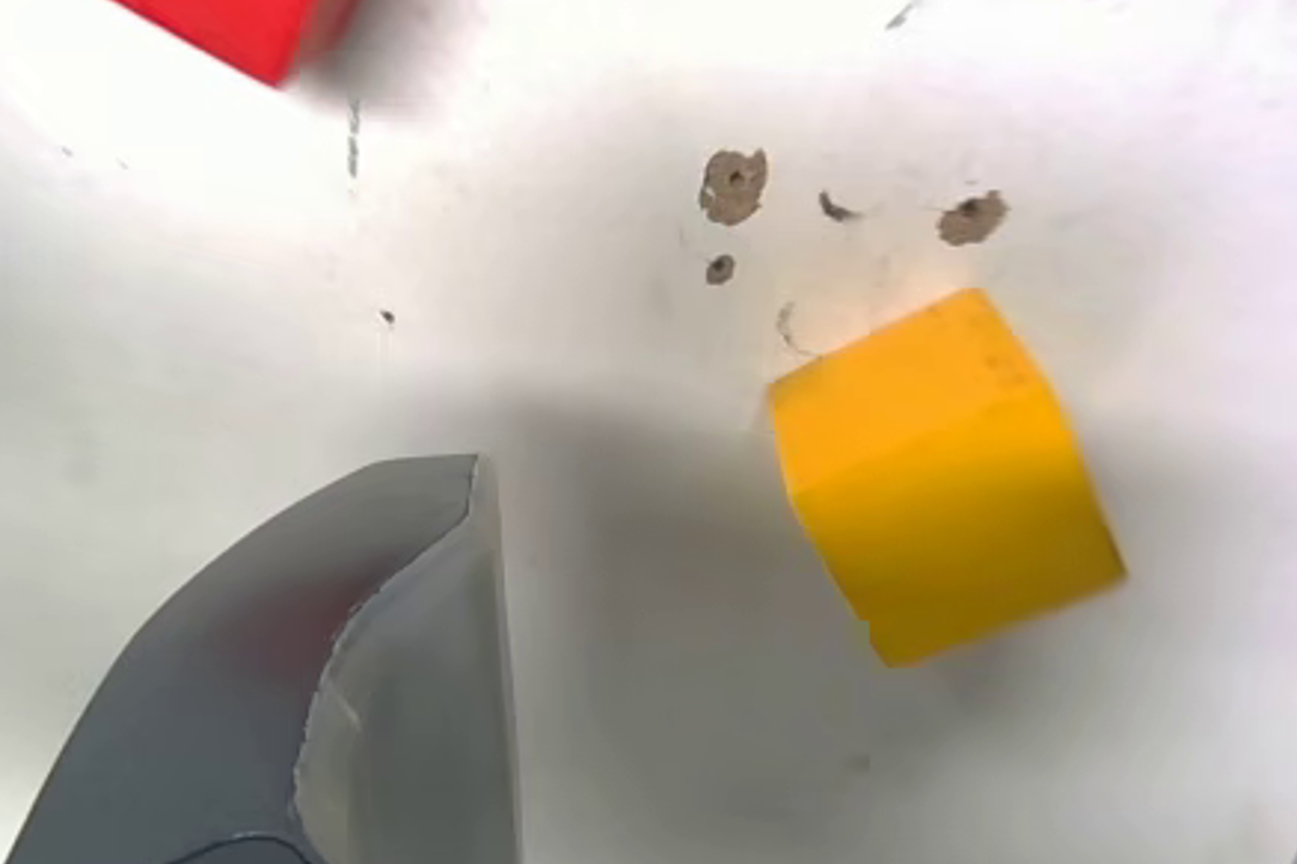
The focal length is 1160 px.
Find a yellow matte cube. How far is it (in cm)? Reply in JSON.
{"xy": [942, 497], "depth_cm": 17.4}
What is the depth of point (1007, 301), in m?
0.199
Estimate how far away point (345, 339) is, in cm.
21.7
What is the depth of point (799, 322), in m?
0.205
